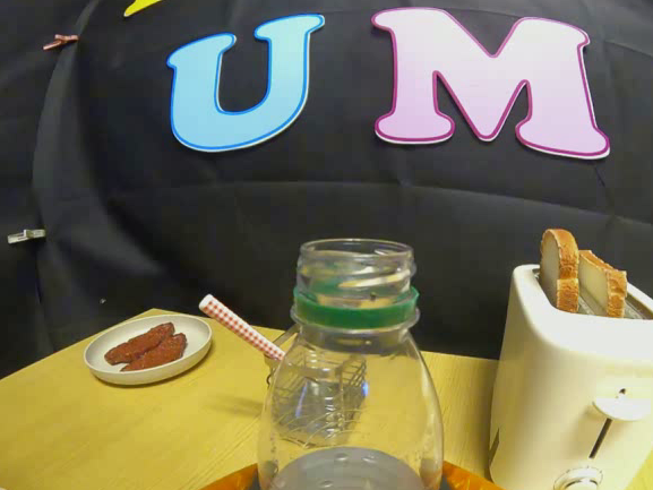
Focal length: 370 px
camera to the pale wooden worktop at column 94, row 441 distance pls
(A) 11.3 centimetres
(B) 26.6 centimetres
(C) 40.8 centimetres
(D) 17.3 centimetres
(B) 26.6 centimetres
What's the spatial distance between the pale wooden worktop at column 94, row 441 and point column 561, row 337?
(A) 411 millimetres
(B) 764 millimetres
(A) 411 millimetres
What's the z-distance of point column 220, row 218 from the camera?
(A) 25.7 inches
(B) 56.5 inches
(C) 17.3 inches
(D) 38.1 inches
(A) 25.7 inches
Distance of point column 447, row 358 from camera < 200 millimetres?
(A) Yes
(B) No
(B) No
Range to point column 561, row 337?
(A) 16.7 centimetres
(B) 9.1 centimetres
(A) 16.7 centimetres
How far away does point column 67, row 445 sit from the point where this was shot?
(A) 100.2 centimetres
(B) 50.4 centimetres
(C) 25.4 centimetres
(C) 25.4 centimetres
